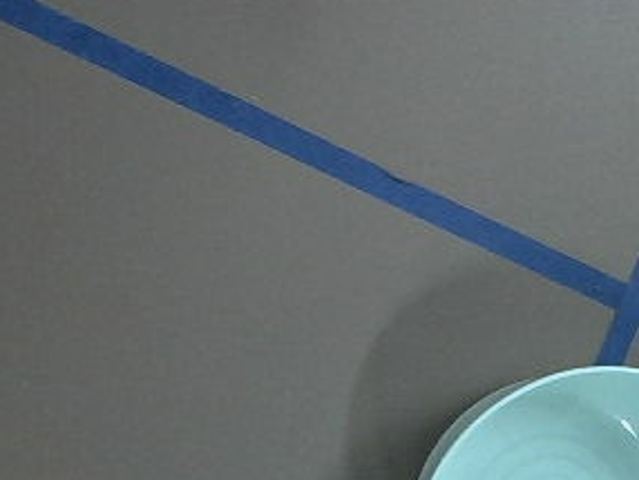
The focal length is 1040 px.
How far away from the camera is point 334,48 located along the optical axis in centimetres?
33.5

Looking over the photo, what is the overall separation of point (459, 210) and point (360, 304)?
0.147ft

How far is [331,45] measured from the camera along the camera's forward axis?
33.5cm

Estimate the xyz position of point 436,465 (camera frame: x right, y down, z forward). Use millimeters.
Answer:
(36, 70, 323)

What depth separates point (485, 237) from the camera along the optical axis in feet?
1.128

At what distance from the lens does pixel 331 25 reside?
335 millimetres

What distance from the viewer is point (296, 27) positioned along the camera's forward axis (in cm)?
33.4

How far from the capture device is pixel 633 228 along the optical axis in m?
0.351

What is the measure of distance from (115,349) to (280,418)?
0.056 metres

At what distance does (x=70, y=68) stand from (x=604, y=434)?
210mm

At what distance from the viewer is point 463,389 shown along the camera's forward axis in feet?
1.136

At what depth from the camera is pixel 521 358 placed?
1.142 ft

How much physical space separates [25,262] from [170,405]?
6.3 centimetres

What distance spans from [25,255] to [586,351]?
185mm

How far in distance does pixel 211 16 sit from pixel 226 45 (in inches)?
0.40

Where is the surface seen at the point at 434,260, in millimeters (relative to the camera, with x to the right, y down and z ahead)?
(38, 7, 343)

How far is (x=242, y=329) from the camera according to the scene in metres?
0.336

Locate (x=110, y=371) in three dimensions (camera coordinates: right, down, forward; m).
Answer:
(-0.064, 0.041, 0.332)
